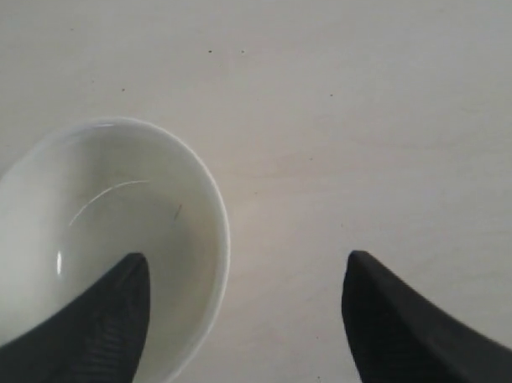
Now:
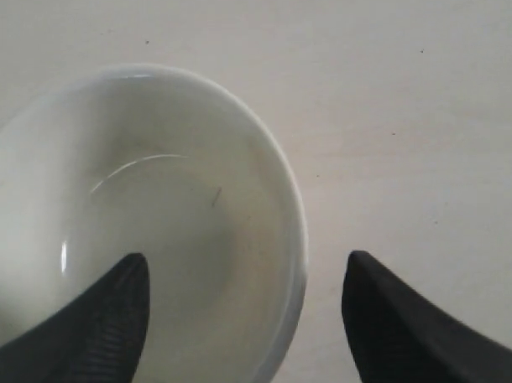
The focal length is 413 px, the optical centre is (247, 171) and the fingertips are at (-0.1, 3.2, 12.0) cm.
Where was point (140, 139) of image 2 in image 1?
[117, 170]
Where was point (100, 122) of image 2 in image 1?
[85, 159]
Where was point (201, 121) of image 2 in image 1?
[160, 157]
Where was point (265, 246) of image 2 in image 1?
[216, 249]
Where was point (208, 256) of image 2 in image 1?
[172, 259]
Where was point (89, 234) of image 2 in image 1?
[78, 245]
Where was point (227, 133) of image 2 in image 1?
[179, 166]
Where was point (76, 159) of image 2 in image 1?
[67, 187]
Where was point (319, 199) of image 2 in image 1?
[257, 211]
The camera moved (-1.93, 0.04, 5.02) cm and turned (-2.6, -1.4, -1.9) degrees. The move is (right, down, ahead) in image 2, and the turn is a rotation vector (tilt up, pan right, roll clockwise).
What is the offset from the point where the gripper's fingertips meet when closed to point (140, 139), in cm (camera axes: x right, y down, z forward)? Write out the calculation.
In image 1: (117, 170)
Lens distortion: small
Without the rotation = (117, 170) rotated by (2.6, 1.4, 1.9) degrees = (128, 147)
Disparity in x = 128 - 140 = -12 px
Pixels from centre = 128 - 247 = -119 px
Depth = (focal length × move right - pixels from centre × move ahead) / disparity = (413 × (-1.93) - (-119) × 5.02) / (-12) = (-797.09 - (-597.38)) / (-12) = -199.71 / (-12) = 16.6 cm
Right of the camera = (x - centre x) × depth / focal length = (140 - 247) × 16.6 / 413 = -4.3 cm
Down from the camera = (y - centre y) × depth / focal length = (139 - 171) × 16.6 / 413 = -1.3 cm
Offset = (right, down, depth) - fingertips = (-4.3, -1.3, 16.6) - (-0.1, 3.2, 12.0) = (-4.2, -4.5, 4.6) cm
If I closed now, would that point be between the fingertips? no
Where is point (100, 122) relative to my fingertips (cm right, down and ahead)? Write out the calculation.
In image 1: (85, 159)
Lens distortion: small
Without the rotation = (85, 159) rotated by (2.6, 1.4, 1.9) degrees = (97, 135)
Disparity in y = 135 - 122 = 13 px
Pixels from centre = 135 - 171 = -36 px
Depth = (focal length × move down - pixels from centre × move ahead) / disparity = (413 × 0.04 - (-36) × 5.02) / 13 = (16.52 - (-180.72)) / 13 = 197.24 / 13 = 15.2 cm
Right of the camera = (x - centre x) × depth / focal length = (100 - 247) × 15.2 / 413 = -5.4 cm
Down from the camera = (y - centre y) × depth / focal length = (122 - 171) × 15.2 / 413 = -1.8 cm
Offset = (right, down, depth) - fingertips = (-5.4, -1.8, 15.2) - (-0.1, 3.2, 12.0) = (-5.3, -5.0, 3.2) cm
If I closed now, would that point be between the fingertips? no
